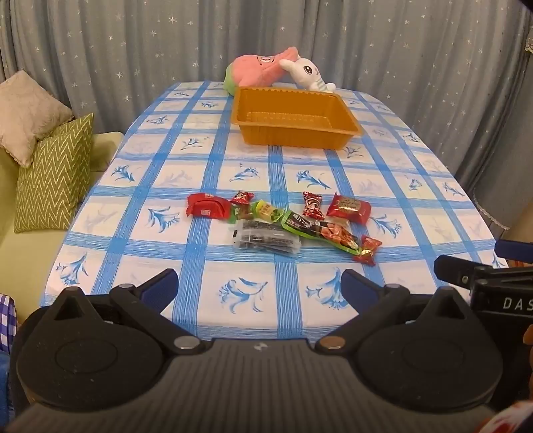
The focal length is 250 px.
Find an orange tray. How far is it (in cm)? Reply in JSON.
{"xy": [295, 118], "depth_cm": 60.2}
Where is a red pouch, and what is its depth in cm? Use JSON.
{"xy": [348, 208], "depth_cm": 34.9}
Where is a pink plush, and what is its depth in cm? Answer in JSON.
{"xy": [250, 69], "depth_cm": 63.1}
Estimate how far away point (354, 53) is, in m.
0.811
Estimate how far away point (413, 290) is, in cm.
27.7
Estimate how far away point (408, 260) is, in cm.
31.3
